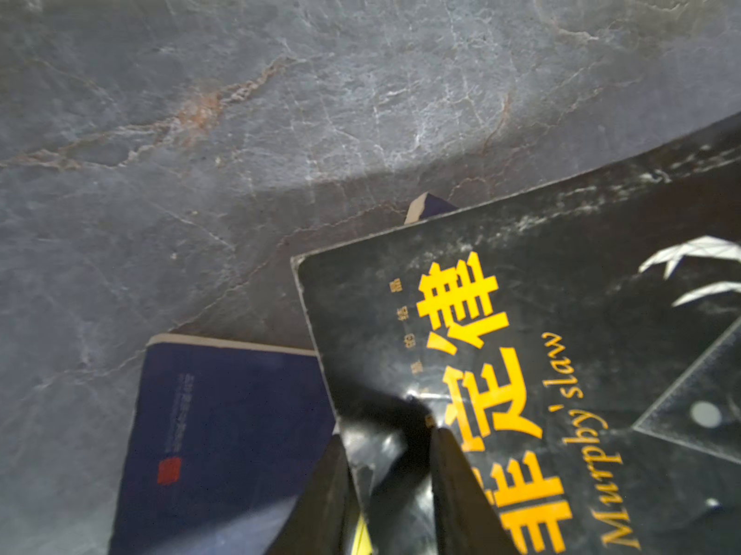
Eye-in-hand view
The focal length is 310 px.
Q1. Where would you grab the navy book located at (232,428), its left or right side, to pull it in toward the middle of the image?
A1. right

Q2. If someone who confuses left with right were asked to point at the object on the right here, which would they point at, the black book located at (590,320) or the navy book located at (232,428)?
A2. the navy book

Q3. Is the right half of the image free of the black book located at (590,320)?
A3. no

